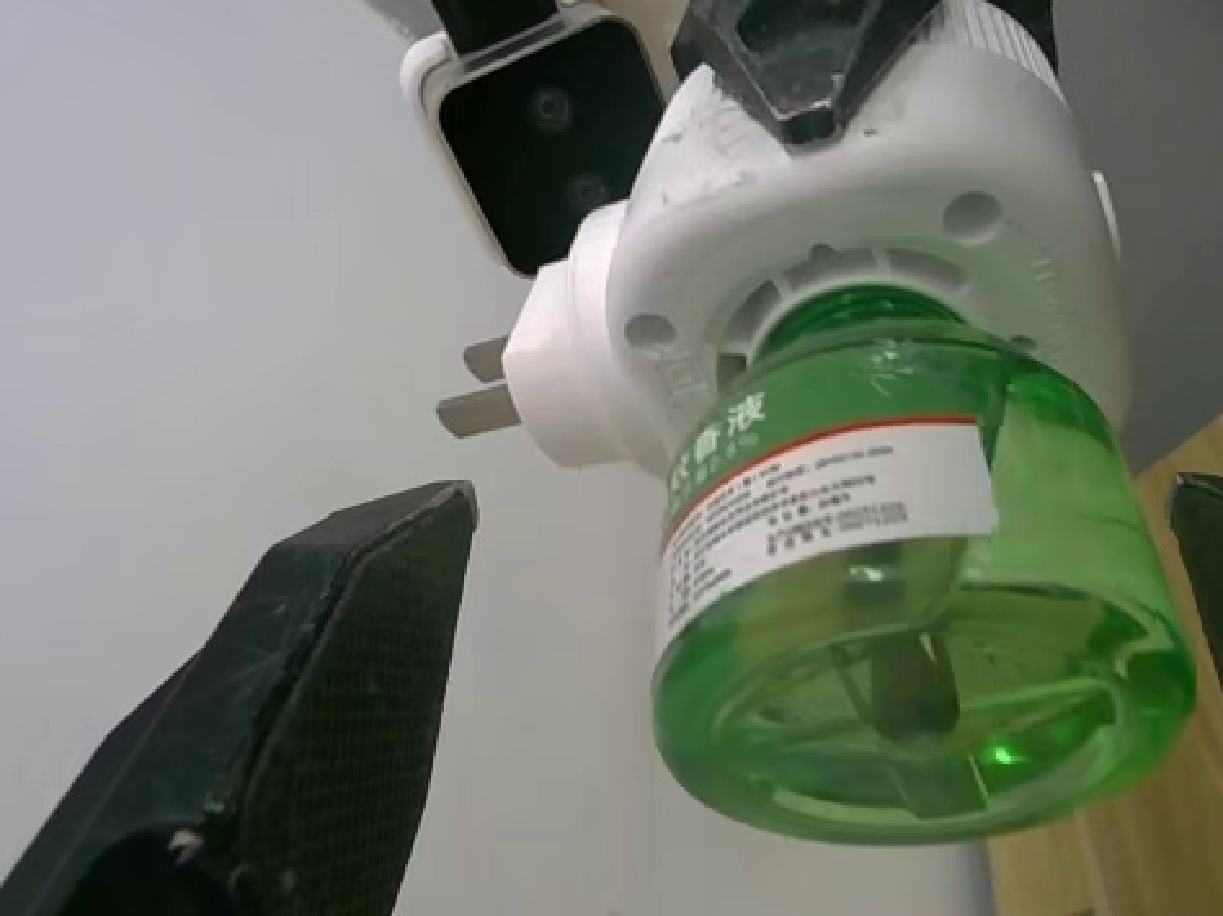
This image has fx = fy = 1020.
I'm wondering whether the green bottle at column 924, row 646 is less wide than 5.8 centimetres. Yes
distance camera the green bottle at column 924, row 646 ~8.1 centimetres
